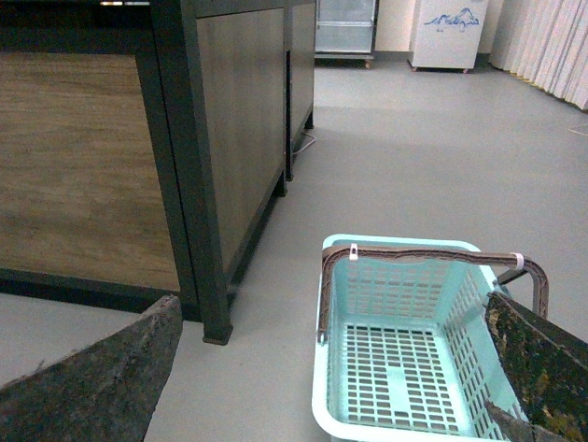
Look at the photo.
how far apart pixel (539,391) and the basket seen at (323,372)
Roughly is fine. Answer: 409 mm
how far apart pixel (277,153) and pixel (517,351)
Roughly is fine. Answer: 1187 mm
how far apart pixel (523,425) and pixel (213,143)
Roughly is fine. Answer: 616 mm
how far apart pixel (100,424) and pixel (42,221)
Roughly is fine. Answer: 752 mm
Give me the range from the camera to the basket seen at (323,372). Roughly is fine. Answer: 459 mm
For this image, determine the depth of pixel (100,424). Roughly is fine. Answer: 70 mm
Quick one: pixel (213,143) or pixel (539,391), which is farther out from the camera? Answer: Pixel (213,143)
